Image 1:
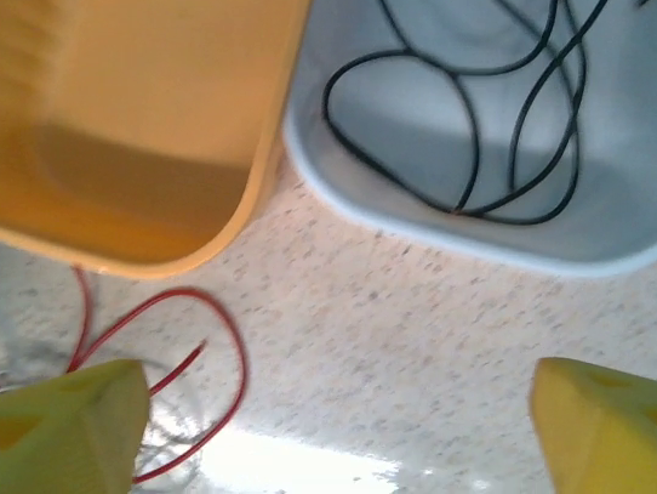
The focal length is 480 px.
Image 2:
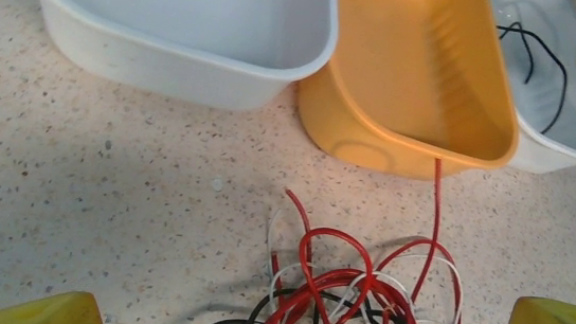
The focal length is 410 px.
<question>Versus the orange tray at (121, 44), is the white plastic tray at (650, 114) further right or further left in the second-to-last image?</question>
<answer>right</answer>
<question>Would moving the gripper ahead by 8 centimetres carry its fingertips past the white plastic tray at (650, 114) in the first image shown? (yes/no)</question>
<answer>No</answer>
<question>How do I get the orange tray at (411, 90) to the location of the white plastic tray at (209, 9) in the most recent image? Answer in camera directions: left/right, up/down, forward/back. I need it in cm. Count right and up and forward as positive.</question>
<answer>[-16.1, 4.3, -7.4]</answer>
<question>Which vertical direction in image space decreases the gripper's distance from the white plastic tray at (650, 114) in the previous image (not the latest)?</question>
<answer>up</answer>
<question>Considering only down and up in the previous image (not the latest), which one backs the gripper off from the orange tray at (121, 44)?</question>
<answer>down</answer>
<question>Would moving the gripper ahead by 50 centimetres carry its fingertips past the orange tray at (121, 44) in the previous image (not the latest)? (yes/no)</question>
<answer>Yes</answer>
